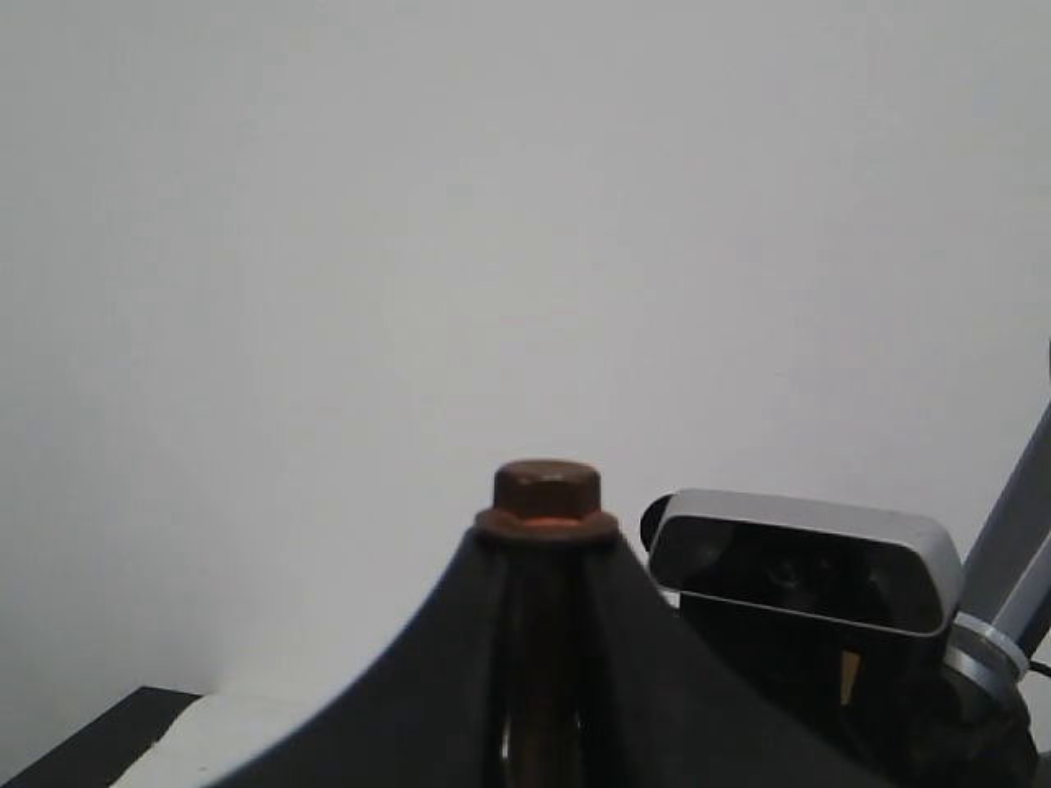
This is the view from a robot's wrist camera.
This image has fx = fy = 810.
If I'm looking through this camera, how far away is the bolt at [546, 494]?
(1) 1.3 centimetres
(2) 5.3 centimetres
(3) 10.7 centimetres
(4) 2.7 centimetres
3
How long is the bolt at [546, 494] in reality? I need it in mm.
14 millimetres
